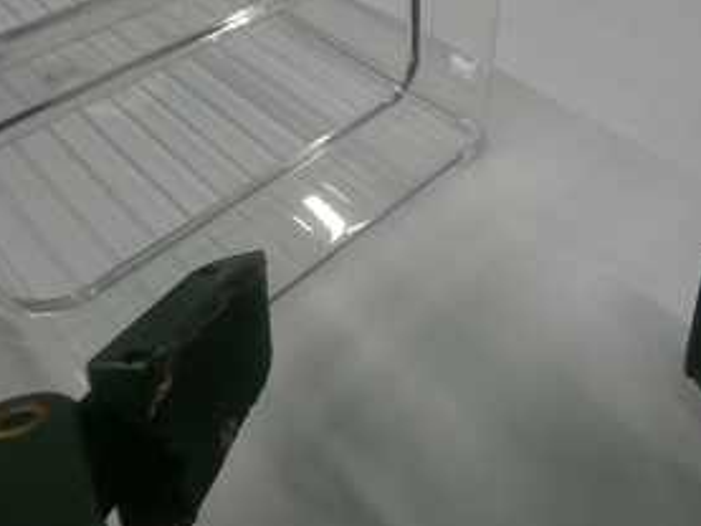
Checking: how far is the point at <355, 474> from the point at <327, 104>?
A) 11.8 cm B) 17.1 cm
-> A
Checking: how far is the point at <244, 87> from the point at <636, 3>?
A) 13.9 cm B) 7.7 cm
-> A
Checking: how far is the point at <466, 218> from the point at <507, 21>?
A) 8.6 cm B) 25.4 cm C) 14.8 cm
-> A
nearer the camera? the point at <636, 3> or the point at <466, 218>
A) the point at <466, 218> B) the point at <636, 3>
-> A
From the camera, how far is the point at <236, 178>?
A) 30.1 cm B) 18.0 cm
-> B
